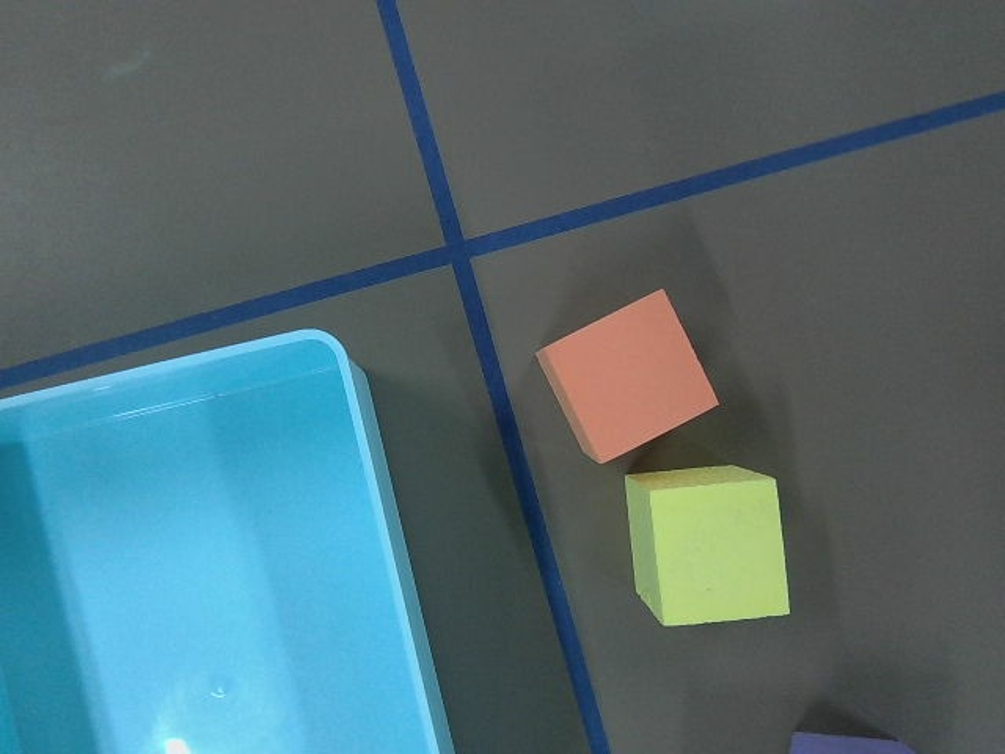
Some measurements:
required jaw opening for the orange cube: 6.6 centimeters
